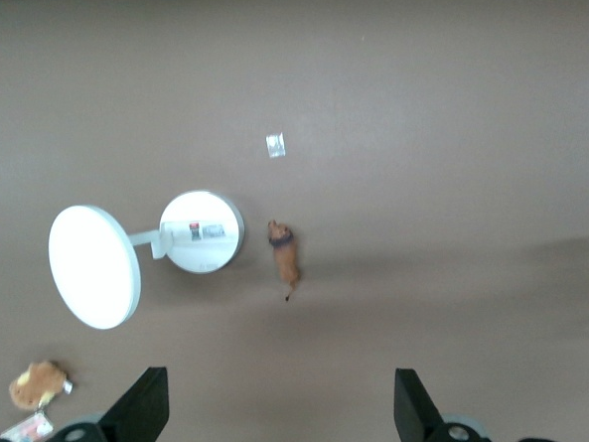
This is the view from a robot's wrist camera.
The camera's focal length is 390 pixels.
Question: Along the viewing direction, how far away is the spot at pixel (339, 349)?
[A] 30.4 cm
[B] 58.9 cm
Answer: B

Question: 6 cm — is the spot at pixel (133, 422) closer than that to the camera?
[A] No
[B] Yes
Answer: A

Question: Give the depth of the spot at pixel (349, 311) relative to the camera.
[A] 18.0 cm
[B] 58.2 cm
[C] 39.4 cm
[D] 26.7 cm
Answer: B

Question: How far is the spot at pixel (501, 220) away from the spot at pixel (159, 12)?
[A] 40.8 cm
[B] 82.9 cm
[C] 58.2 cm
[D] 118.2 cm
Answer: C

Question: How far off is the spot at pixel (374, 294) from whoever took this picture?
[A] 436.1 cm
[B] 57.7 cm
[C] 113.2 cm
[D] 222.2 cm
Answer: B

